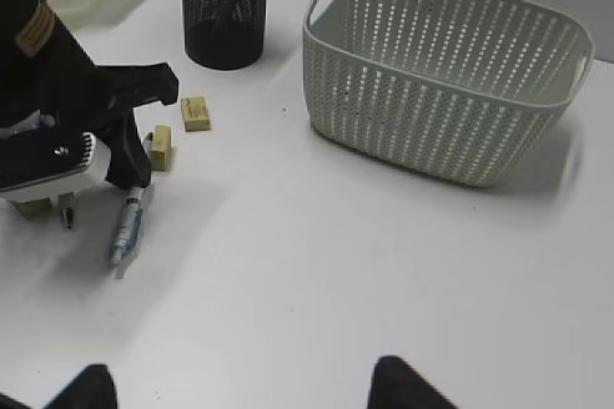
Would cropping away the left half of this picture keep the yellow eraser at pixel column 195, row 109 in view? Answer: No.
If the camera pans left, does the yellow eraser leave the frame earlier or later than whatever is at the centre right now? Answer: Later.
